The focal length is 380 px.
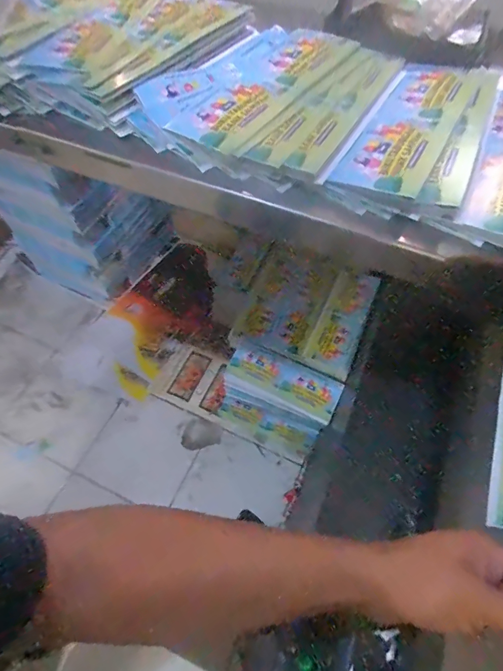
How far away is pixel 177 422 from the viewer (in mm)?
1212

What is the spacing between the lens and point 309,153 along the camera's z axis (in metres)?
0.433

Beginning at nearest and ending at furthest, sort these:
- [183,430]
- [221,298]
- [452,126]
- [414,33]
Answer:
[452,126]
[414,33]
[183,430]
[221,298]

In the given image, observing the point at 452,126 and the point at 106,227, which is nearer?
the point at 452,126

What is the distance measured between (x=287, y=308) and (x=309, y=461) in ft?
1.528

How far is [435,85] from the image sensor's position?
0.514 metres

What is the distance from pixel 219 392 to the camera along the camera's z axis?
4.134 feet

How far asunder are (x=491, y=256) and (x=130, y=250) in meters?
1.199

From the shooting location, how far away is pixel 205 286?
55.85 inches

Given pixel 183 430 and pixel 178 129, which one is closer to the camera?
pixel 178 129

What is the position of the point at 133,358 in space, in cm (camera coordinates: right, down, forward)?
(-42.9, 8.4, 136.8)

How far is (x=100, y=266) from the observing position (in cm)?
136.6

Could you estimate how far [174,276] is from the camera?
147.5 centimetres

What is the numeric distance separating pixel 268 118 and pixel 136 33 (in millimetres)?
291

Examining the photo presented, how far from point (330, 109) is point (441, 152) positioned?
0.487 ft

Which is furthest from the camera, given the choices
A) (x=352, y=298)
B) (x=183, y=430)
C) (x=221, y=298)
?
(x=221, y=298)

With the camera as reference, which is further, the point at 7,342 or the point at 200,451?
the point at 7,342

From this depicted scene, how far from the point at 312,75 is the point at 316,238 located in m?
0.664

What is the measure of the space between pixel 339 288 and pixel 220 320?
0.455 m

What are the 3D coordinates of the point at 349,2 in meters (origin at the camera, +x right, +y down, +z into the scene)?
(0.158, -0.539, 0.612)

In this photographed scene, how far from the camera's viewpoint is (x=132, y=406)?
127.2cm

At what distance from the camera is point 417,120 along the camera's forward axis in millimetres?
471

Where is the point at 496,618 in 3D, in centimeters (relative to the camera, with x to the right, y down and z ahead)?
(15.0, 17.4, 23.2)
